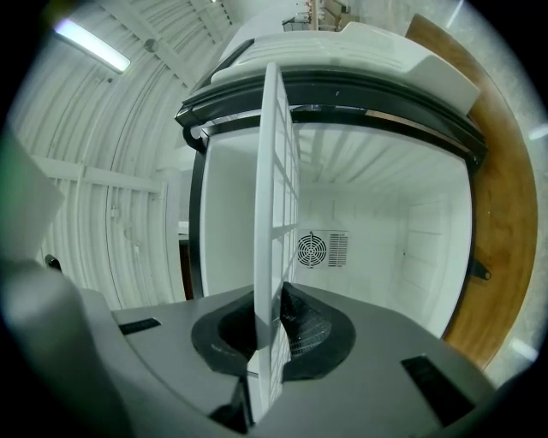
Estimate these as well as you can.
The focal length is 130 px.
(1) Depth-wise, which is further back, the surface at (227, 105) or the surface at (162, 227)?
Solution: surface at (162, 227)
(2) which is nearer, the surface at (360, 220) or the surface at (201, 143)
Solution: surface at (201, 143)
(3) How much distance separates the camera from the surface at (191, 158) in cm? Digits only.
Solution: 124.1
